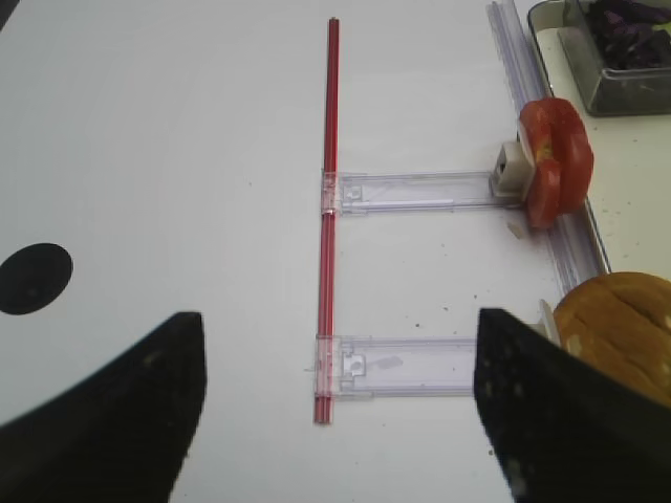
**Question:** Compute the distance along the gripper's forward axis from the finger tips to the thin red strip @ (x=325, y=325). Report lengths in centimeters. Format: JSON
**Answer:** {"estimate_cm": 19.9}

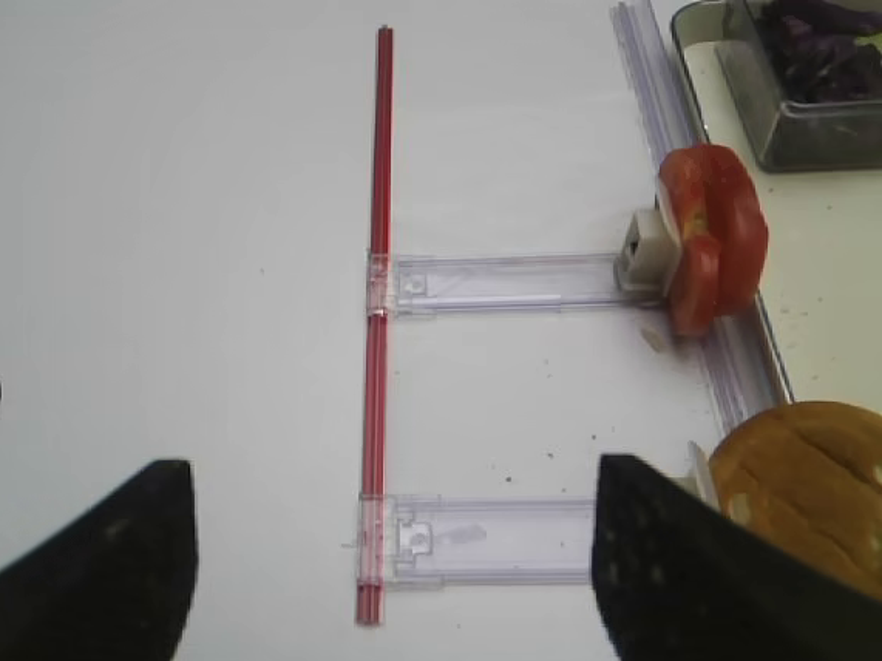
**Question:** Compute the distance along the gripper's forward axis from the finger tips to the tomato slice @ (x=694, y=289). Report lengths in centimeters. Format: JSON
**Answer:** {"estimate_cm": 21.9}

